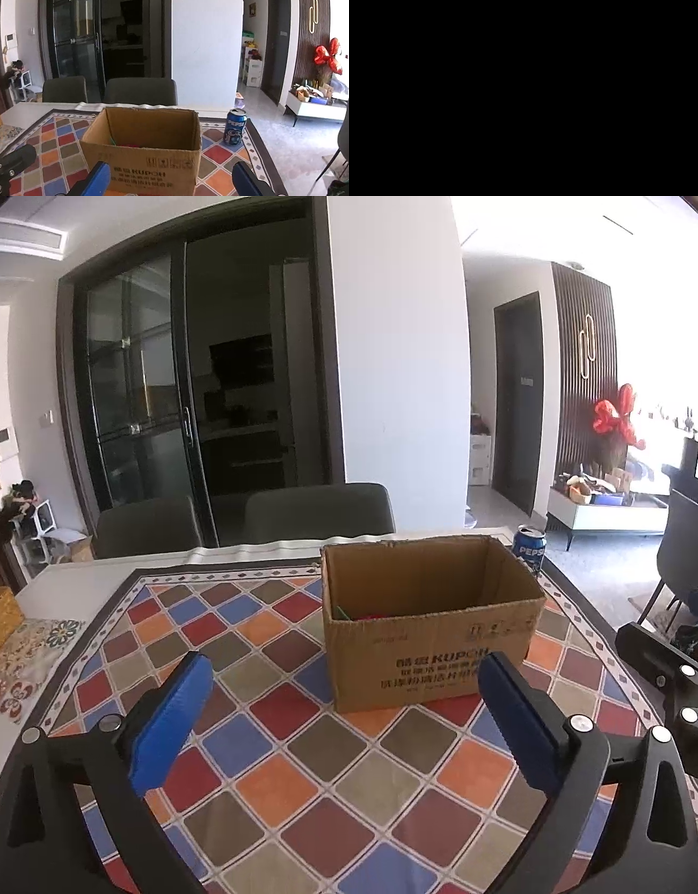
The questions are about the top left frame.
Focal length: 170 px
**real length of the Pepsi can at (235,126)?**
116 millimeters

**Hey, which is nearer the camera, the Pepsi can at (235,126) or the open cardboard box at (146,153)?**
the open cardboard box

